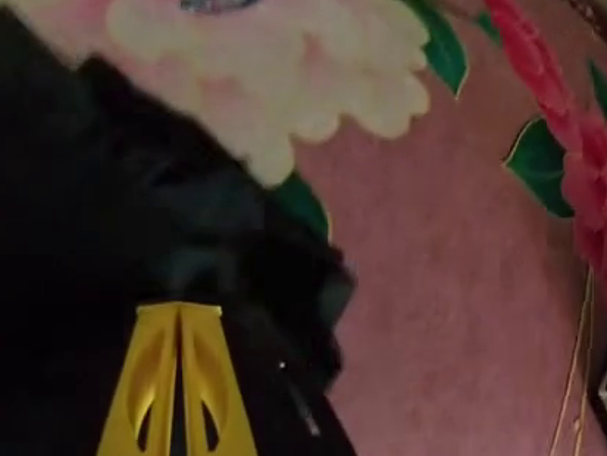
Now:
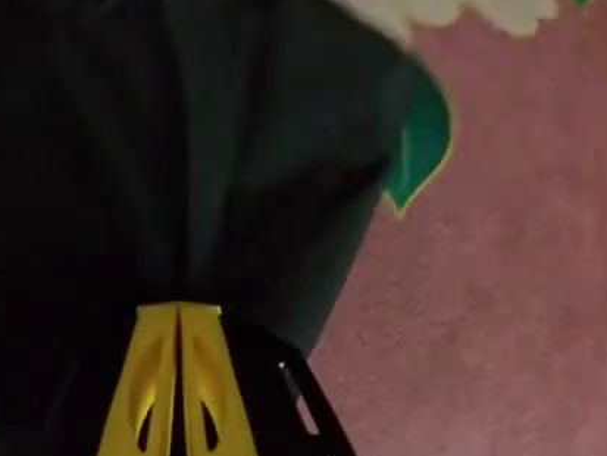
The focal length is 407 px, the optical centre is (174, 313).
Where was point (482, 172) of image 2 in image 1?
[354, 267]
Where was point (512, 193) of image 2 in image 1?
[380, 280]
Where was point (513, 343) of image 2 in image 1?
[387, 401]
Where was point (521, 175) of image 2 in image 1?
[388, 264]
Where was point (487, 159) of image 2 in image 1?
[358, 255]
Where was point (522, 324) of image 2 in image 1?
[393, 385]
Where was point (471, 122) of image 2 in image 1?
[344, 225]
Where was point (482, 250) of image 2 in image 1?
[355, 332]
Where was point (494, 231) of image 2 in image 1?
[365, 315]
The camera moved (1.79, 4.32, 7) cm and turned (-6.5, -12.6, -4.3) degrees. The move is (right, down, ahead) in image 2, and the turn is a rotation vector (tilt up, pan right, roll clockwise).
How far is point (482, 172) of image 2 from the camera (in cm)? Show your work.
In image 1: (354, 267)
Lens distortion: too large to triangulate
Depth by eye ≈ 26.5 cm
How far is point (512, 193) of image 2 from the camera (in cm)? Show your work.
In image 1: (380, 280)
Lens distortion: too large to triangulate
Depth by eye ≈ 26.0 cm
